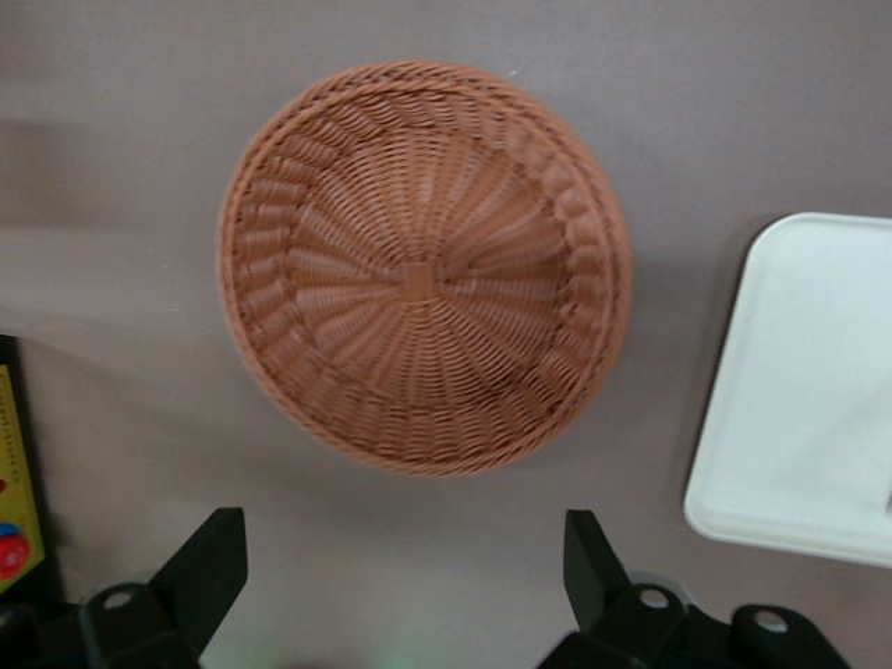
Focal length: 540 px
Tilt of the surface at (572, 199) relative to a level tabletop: 65°
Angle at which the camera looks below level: 69°
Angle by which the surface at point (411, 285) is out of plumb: 89°
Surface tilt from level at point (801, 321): 1°
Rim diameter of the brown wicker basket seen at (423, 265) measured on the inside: 0.27 m
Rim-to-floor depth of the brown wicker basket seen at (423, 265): 0.05 m
